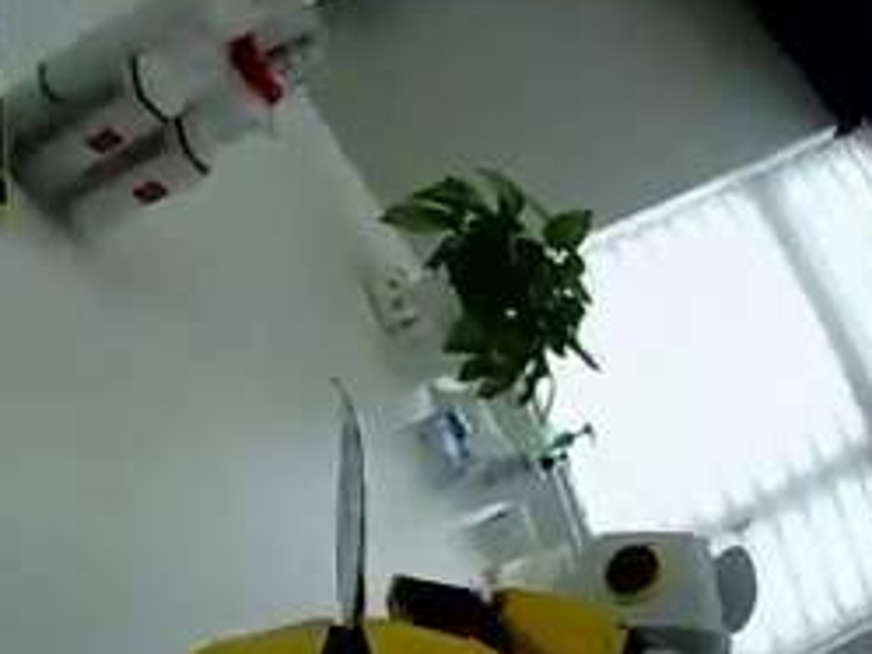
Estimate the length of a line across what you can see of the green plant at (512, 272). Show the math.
Actual span ≈ 33.3 cm
Edge pixels: (468, 179), (553, 356)
Apparent span = sqrt((553 - 468)^2 + (356 - 179)^2) = 196 px
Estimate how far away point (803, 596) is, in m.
1.975
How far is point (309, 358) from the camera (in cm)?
70.6
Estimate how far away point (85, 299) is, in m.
0.360
